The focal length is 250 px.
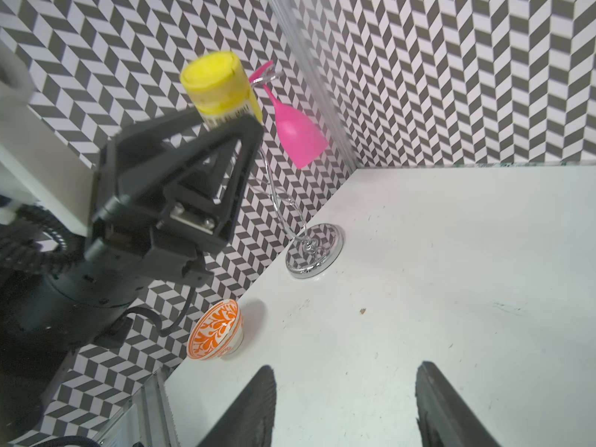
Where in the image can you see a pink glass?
[298, 131]

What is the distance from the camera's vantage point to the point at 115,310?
0.648 ft

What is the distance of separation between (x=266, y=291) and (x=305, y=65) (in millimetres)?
554

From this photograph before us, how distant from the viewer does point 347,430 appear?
0.291 meters

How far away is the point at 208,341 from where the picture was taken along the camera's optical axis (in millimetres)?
520

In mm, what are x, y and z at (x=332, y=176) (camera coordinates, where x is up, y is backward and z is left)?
(138, -782, -115)

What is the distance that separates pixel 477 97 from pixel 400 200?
22.8cm

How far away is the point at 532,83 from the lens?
1.163 feet

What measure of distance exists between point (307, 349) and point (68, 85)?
0.576 meters

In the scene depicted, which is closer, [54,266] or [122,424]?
[54,266]

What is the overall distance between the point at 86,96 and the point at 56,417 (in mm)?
553

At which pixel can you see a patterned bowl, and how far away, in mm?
(217, 329), 529 mm

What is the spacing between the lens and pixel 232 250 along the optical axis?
0.651 meters

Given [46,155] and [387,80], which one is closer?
[46,155]

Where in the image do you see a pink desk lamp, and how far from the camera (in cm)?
(313, 251), 56.5 cm

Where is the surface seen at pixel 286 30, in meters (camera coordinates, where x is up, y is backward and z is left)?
(0.447, -0.645, 0.023)

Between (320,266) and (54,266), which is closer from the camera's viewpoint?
(54,266)

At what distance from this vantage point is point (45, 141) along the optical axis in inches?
5.92

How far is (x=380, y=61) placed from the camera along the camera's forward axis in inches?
20.46

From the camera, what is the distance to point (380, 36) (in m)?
0.486
